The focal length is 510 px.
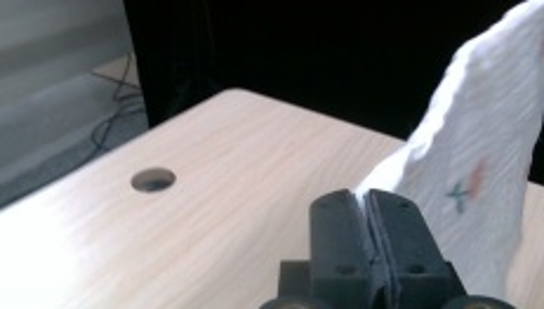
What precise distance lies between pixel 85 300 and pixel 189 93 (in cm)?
113.2

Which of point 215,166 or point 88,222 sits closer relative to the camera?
point 88,222

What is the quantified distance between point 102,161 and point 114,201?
0.086 meters

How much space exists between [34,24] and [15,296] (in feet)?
4.449

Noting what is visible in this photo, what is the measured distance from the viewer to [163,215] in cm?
53.0

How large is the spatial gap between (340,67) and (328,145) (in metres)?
0.663

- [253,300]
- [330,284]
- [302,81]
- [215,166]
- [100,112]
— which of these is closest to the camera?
[330,284]

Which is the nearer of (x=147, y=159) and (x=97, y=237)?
(x=97, y=237)

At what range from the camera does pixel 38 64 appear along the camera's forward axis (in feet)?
5.419

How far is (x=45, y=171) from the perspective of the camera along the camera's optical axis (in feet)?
5.641

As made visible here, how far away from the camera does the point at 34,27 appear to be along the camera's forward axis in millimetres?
1604

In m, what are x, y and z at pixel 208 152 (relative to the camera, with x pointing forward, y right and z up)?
(0.638, -0.077, 0.002)

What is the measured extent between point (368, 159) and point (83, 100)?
170.8 centimetres

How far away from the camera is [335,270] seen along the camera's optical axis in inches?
3.22

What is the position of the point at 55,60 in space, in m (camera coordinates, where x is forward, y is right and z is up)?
(1.693, -0.681, 0.293)

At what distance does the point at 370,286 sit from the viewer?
0.080 meters

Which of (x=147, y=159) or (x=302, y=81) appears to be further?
(x=302, y=81)

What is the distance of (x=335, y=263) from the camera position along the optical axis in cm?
8.3

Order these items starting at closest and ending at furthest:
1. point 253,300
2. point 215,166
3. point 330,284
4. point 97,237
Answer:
point 330,284 < point 253,300 < point 97,237 < point 215,166

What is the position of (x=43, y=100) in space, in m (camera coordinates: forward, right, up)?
(2.073, -0.884, 0.205)

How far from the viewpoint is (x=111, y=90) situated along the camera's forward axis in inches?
85.24

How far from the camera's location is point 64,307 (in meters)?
0.428
